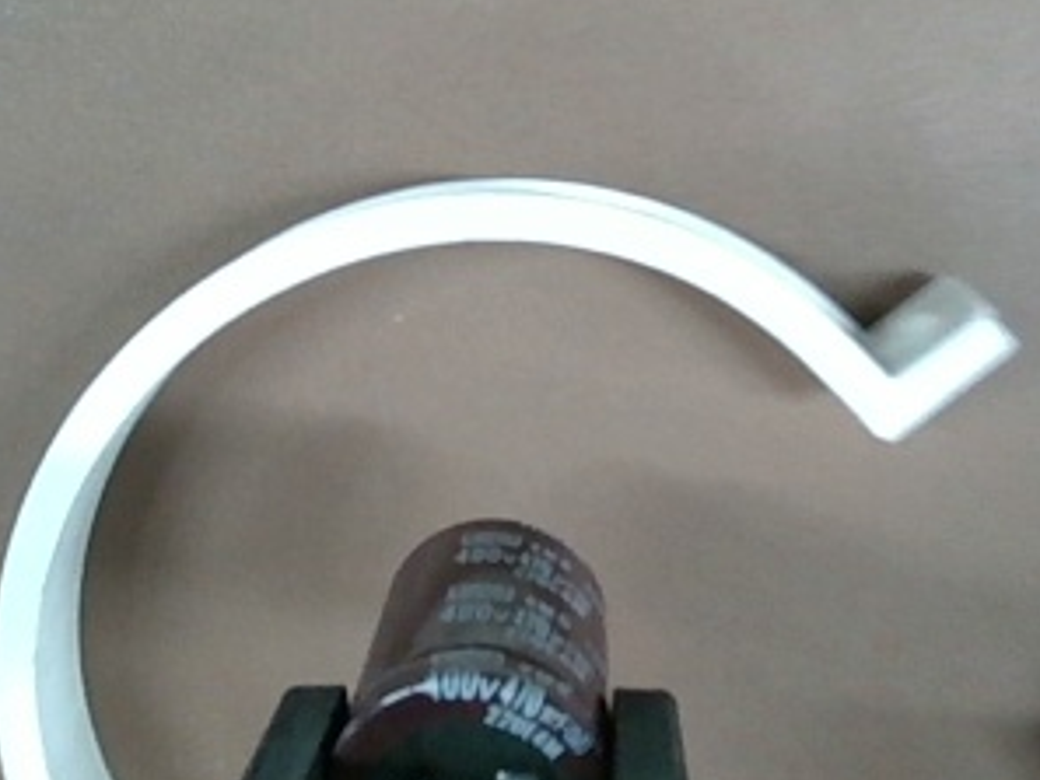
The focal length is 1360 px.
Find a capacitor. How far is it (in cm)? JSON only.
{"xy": [467, 757], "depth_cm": 13.6}
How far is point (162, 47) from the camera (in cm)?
21.9
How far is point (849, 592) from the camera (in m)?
0.241
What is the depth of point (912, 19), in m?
0.224
